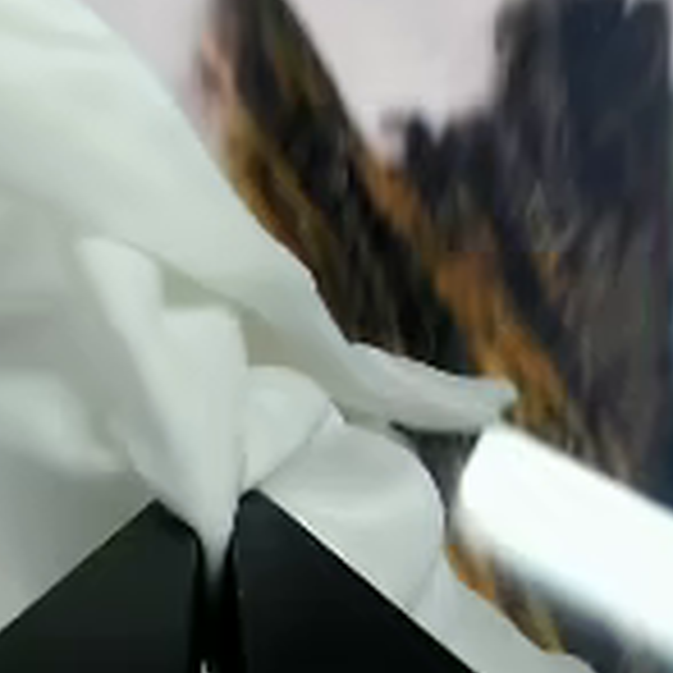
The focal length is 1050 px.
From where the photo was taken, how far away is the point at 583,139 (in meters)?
0.701

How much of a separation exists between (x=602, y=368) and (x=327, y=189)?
0.204 meters

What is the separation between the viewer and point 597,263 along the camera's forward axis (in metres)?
0.660

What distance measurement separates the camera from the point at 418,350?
63.5 cm

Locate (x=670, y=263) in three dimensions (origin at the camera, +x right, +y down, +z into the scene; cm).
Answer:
(19.7, -4.3, 65.8)

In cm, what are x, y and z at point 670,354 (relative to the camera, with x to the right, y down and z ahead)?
(19.0, 1.1, 63.1)

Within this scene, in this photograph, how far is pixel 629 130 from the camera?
2.306 feet

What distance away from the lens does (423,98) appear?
28.45 inches

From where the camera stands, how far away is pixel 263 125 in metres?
0.716

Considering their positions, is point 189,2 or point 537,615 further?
point 189,2

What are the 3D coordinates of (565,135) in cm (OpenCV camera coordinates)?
(14.5, -12.9, 70.4)

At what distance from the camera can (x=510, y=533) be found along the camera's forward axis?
0.582 m

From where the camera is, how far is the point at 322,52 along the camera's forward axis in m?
0.744

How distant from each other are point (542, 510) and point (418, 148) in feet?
0.830

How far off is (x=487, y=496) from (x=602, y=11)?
1.178 ft

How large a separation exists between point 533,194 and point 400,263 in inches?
3.77

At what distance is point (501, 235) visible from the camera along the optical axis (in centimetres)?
67.1

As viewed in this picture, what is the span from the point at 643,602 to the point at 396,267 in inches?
9.39

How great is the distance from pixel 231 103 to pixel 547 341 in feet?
0.886
